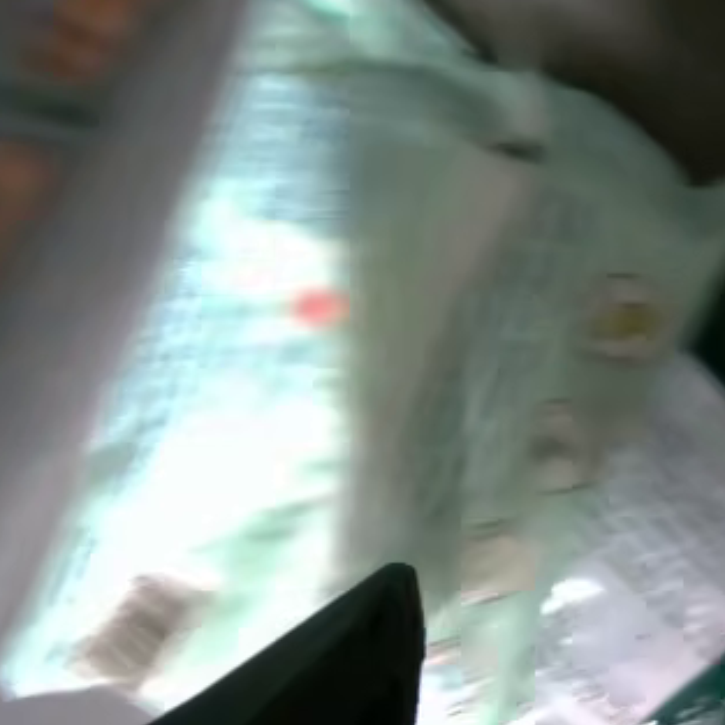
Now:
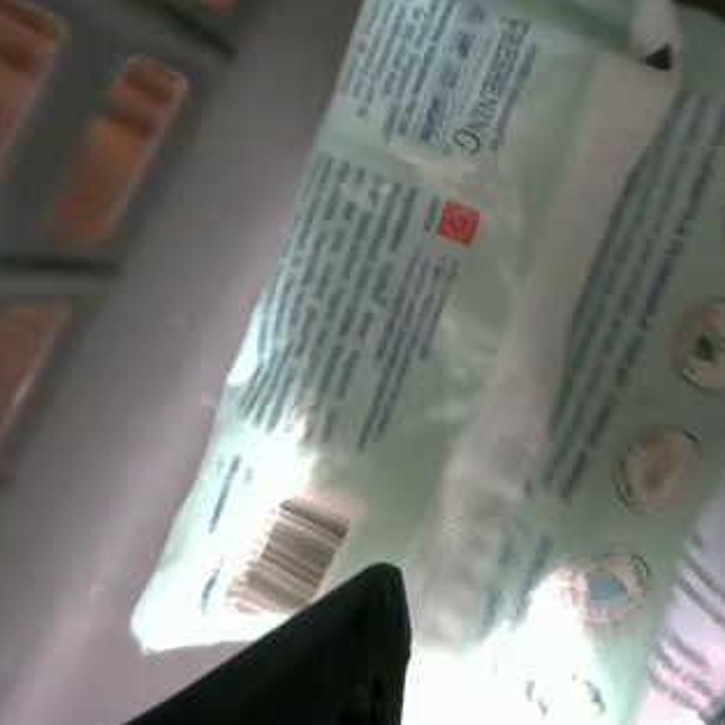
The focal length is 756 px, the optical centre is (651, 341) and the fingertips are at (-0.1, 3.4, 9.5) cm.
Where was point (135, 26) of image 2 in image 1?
out of view
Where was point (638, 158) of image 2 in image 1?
[491, 253]
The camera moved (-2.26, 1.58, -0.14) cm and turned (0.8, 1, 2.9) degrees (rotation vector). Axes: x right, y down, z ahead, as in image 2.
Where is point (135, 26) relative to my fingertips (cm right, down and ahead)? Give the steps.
Same point in image 1: out of view, so can't triangulate
Estimated depth ≈ 9.0 cm
Right of the camera = (x - centre x) * depth / focal length = (135 - 651) * 9.0 / 756 = -6.1 cm
Down from the camera = (y - centre y) * depth / focal length = (26 - 341) * 9.0 / 756 = -3.8 cm
Offset = (right, down, depth) - fingertips = (-6.1, -3.8, 9.0) - (-0.1, 3.4, 9.5) = (-6.0, -7.2, -0.5) cm
Between the fingers? no
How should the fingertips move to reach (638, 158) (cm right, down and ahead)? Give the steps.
Same point in image 1: (491, 253)
Lens distortion: small
With the camera's turn undone = (491, 253) rotated by (-0.8, -1, -2.9) degrees = (473, 272)
Shift in x = 473 - 638 = -165 px
Pixels from centre = 473 - 651 = -178 px
Depth = (focal length * move right - pixels from centre * move ahead) / shift = (756 * (-2.26) - (-178) * (-0.14)) / (-165) = (-1708.56 - 24.92) / (-165) = -1733.48 / (-165) = 10.5 cm
Right of the camera = (x - centre x) * depth / focal length = (638 - 651) * 10.5 / 756 = -0.2 cm
Down from the camera = (y - centre y) * depth / focal length = (158 - 341) * 10.5 / 756 = -2.5 cm
Offset = (right, down, depth) - fingertips = (-0.2, -2.5, 10.5) - (-0.1, 3.4, 9.5) = (-0.1, -5.9, 1.0) cm
Between the fingers? no
